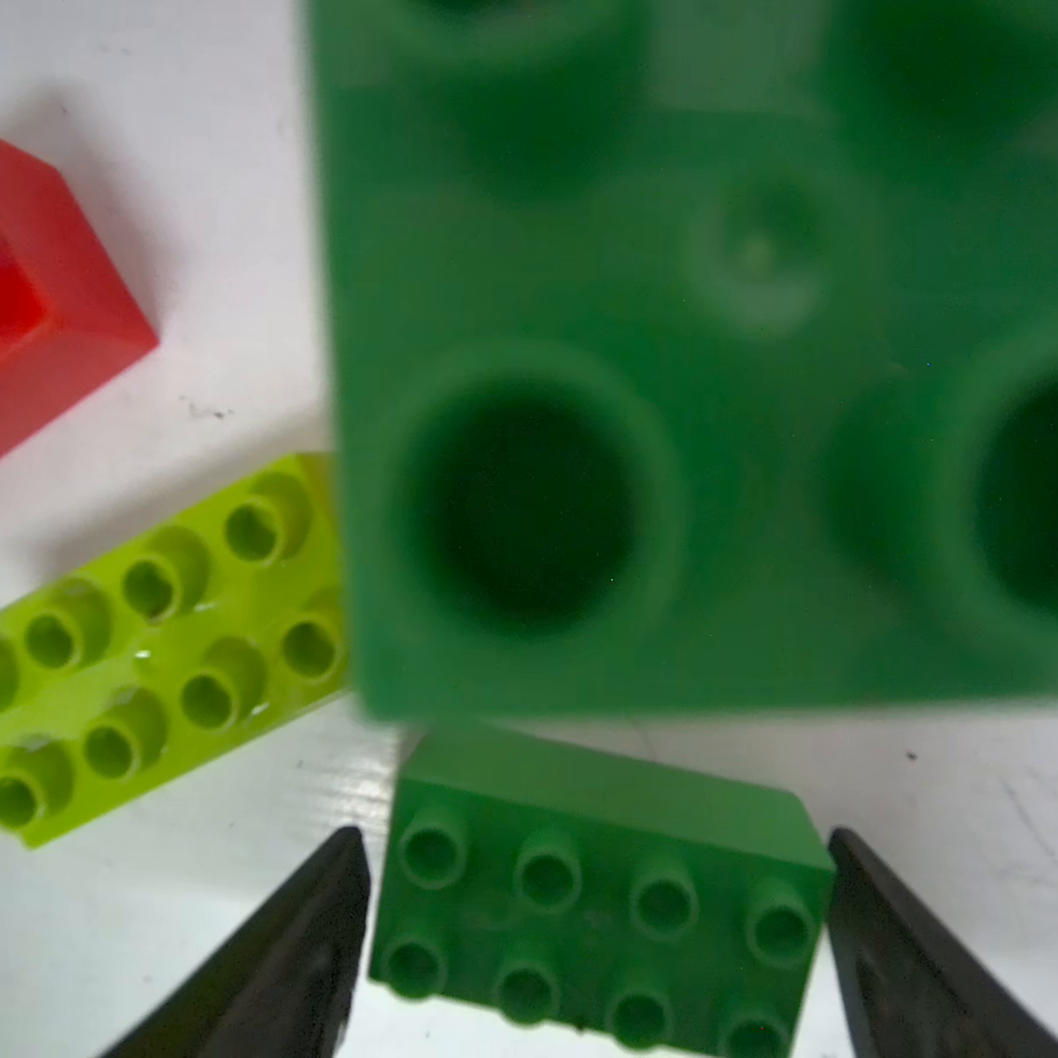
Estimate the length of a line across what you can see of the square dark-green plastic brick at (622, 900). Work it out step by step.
Physical size ≈ 6.0 cm
Opposite edges: (389, 850), (816, 943)
Size in pixels = √((816 - 389)² + (943 - 850)²) = 437 px
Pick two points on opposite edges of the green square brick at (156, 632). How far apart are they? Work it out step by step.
Physical size ≈ 3.1 cm
Opposite edges: (112, 551), (221, 753)
Size in pixels = √((221 - 112)² + (753 - 551)²) = 230 px
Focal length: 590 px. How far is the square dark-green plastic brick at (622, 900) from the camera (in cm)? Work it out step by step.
Depth = focal length · physical size / size in pixels = 590 · 6.0 / 437 = 8.1 cm
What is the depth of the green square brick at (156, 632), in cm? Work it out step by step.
Depth = focal length · physical size / size in pixels = 590 · 3.1 / 230 = 8.0 cm
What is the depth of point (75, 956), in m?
0.11
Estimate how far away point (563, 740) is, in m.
0.10
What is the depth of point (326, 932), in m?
0.08
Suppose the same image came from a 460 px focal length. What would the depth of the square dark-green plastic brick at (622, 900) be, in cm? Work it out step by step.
Depth = focal length · physical size / size in pixels = 460 · 6.0 / 437 = 6.3 cm
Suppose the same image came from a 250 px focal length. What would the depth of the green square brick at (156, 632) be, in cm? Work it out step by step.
Depth = focal length · physical size / size in pixels = 250 · 3.1 / 230 = 3.4 cm
